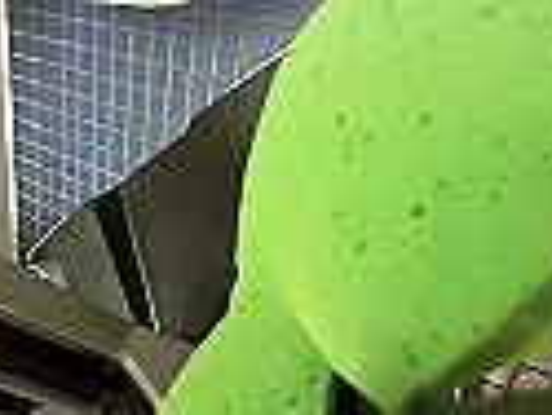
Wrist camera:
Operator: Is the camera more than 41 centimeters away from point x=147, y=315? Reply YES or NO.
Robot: YES.
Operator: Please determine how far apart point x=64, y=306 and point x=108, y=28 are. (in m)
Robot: About 0.680 meters.
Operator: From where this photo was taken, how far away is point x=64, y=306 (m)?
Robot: About 0.313 meters.
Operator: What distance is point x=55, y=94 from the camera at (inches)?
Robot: About 37.0 inches.
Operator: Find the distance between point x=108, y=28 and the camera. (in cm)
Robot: About 80.3 centimeters.
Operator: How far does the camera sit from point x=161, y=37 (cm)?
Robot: About 73.9 centimeters.
